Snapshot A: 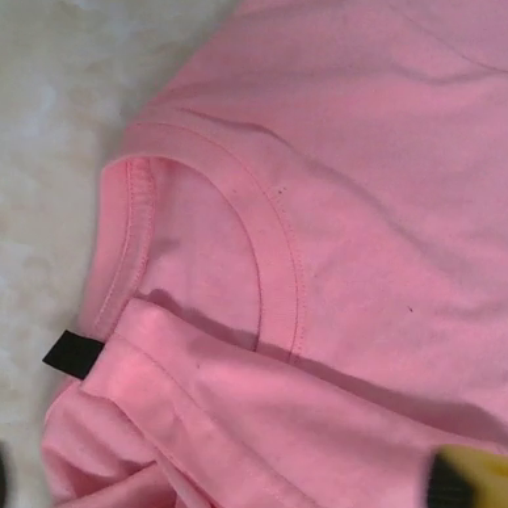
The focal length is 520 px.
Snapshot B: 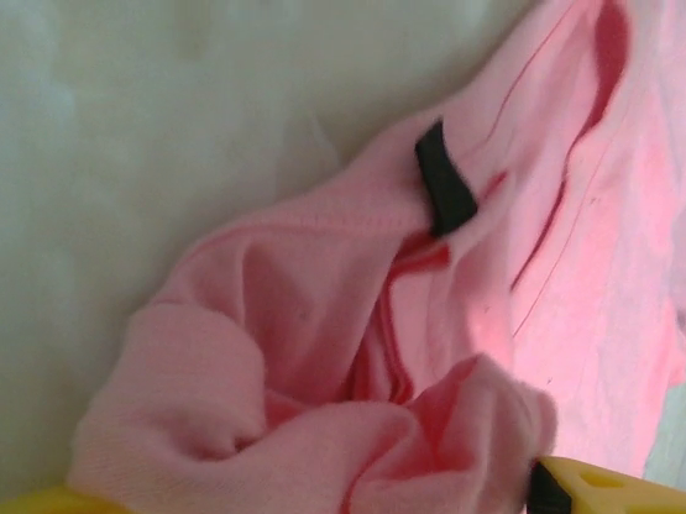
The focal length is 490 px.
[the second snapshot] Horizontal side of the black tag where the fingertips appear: left
